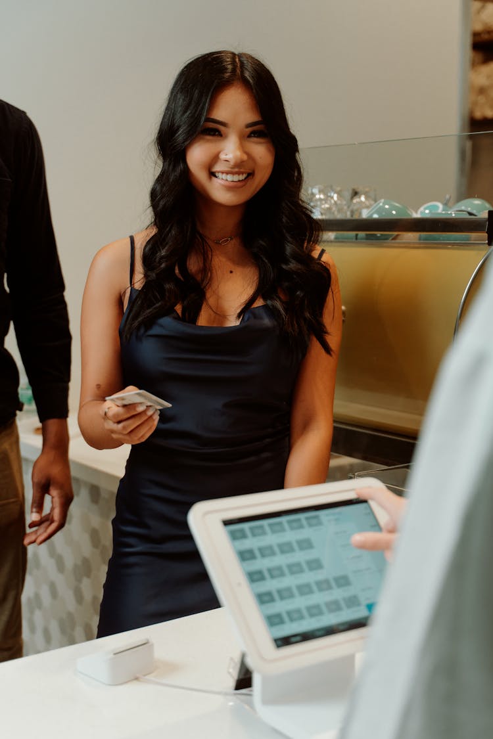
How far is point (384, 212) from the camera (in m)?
1.831
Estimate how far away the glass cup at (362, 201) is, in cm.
194.0
